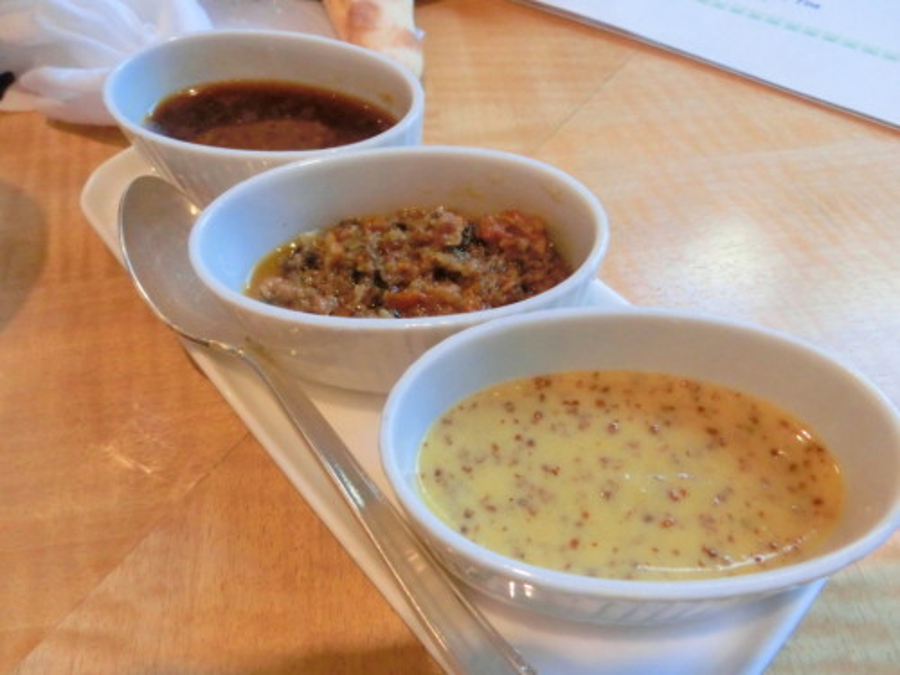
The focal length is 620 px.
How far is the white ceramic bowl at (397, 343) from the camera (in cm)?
18.8
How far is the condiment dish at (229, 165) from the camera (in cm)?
22.8
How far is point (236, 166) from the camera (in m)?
0.21
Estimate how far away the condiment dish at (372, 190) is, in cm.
18.8
